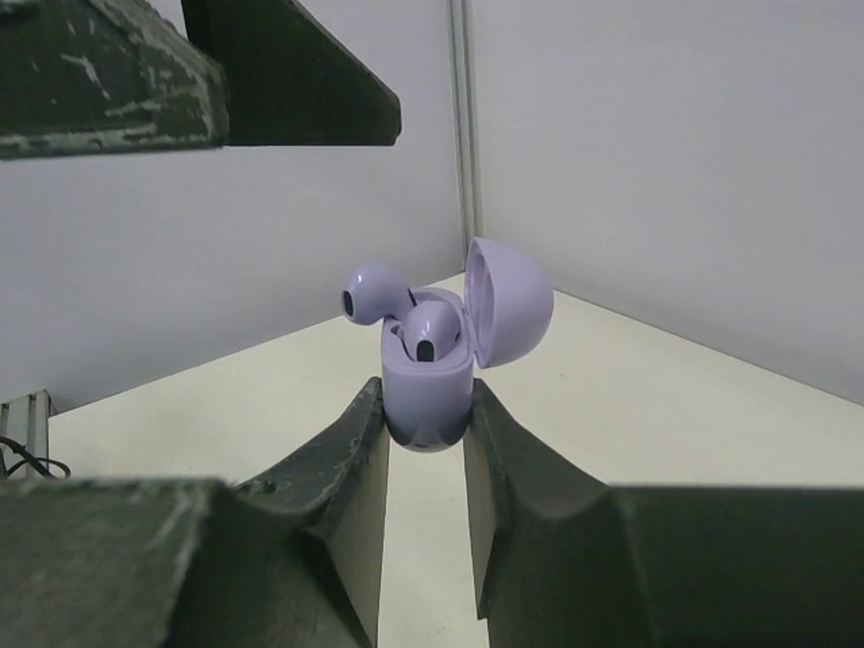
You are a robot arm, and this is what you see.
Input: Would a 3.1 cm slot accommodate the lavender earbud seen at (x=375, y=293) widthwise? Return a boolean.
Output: True
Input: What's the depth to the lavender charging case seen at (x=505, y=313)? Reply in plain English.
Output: Roughly 10.4 cm from the viewpoint.
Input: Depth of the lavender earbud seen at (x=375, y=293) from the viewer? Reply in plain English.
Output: 12.1 cm, roughly.
